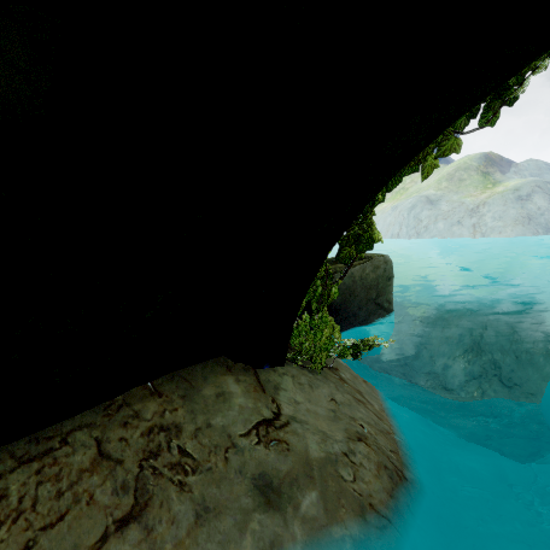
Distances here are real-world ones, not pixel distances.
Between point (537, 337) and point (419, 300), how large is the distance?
7.88 m

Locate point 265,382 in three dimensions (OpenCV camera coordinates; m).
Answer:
(-0.10, 1.17, 4.03)

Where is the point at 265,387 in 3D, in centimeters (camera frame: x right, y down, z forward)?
(-10, 121, 397)

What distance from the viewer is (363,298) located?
897 cm

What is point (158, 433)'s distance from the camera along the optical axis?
3307mm

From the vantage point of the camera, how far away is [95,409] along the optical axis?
3.39 meters

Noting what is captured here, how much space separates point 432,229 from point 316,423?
36762 mm

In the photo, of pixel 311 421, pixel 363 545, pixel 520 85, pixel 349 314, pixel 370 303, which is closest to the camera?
pixel 520 85

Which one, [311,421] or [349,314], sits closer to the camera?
[311,421]

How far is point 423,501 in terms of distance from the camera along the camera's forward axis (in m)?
3.60

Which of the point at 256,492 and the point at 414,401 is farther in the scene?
the point at 414,401

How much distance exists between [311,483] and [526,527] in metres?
2.17

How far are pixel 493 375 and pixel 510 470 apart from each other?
21893 millimetres

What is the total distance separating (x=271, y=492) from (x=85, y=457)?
1.62 meters

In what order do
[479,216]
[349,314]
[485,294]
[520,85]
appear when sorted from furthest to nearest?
1. [479,216]
2. [485,294]
3. [349,314]
4. [520,85]

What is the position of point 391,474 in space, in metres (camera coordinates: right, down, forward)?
(1.09, 1.91, 3.58)

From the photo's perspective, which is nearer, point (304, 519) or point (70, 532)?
point (70, 532)

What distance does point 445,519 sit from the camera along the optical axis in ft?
11.9

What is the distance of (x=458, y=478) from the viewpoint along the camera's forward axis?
4.25 metres

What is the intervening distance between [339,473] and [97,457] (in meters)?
2.15

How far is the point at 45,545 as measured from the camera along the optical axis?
98.3 inches

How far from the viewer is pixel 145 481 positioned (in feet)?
9.75

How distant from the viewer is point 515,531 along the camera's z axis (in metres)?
3.60
